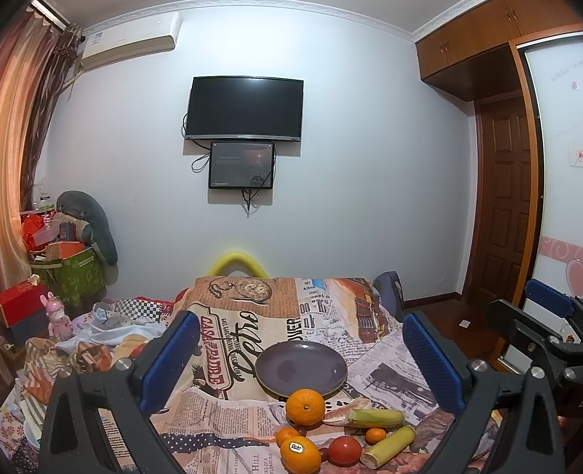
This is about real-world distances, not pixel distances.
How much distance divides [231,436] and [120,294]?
5.465 feet

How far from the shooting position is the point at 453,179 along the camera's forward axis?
1819 millimetres

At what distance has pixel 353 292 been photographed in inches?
32.76

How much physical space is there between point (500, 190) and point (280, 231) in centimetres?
191.4

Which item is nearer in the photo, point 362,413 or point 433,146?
point 362,413

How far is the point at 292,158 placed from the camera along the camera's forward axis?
1.539 m

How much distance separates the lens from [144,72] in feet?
3.970

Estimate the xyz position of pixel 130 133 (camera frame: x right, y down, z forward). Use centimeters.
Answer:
(-109.8, -70.3, 128.8)

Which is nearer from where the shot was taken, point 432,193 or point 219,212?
point 219,212

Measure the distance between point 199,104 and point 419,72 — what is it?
1826 mm

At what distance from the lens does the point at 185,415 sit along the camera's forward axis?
30.2cm

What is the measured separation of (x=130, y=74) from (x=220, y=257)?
5.051 feet

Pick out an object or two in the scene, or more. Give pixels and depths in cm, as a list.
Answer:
- newspaper-print cloth (230, 415): 33.1 cm
- orange (305, 406): 32.1 cm
- plate (301, 370): 47.1 cm
- corn cob (367, 418): 29.5 cm

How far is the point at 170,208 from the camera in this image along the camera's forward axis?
1441 mm

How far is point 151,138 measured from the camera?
52.32 inches

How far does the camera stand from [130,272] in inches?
56.98

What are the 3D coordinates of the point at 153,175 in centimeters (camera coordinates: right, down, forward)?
(-90.2, -40.1, 138.0)
